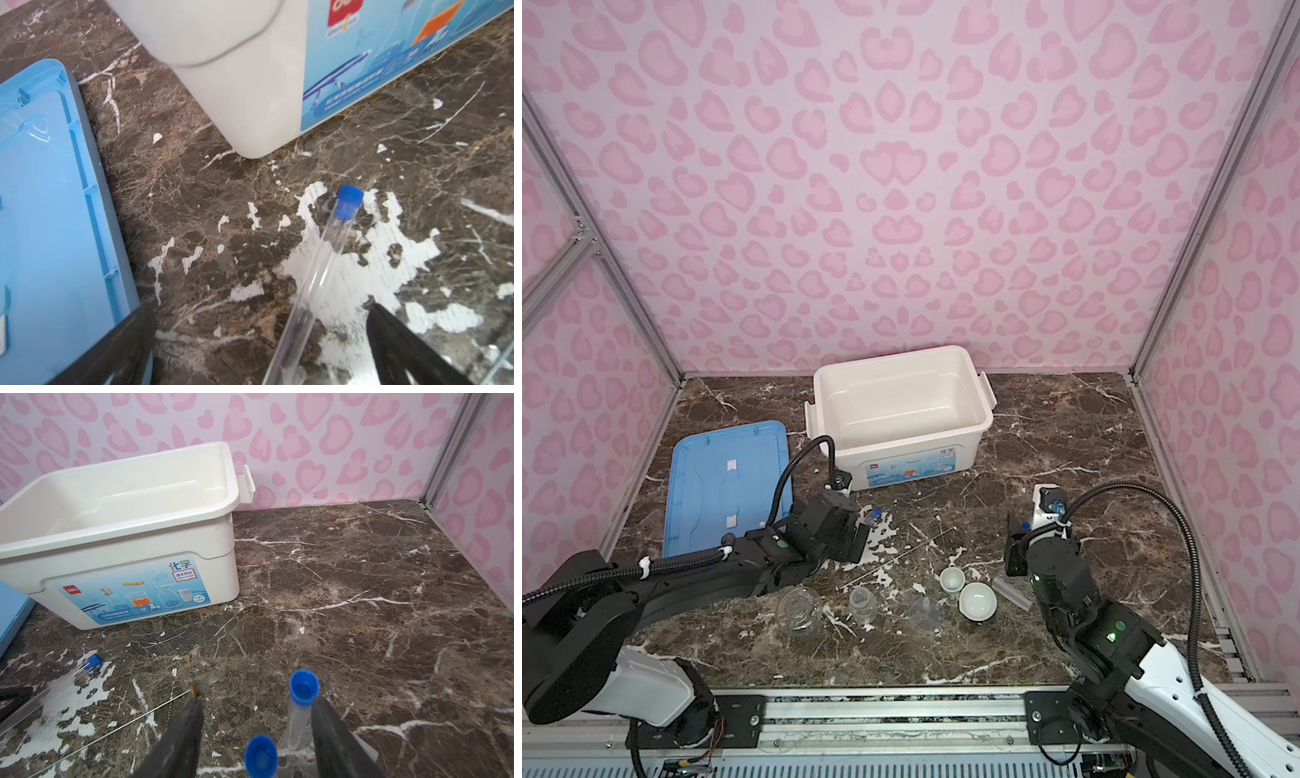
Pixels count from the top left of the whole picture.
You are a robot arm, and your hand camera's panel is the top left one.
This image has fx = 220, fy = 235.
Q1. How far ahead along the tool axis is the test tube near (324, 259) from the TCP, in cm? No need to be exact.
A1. About 5 centimeters, forward only.

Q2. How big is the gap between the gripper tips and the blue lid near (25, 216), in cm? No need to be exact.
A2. The gap is 24 centimeters.

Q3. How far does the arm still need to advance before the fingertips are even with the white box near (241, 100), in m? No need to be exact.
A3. Around 0.04 meters to go.

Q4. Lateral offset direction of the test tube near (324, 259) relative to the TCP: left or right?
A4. Right, no doubt.

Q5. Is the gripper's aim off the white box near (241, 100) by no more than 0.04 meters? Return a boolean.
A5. False

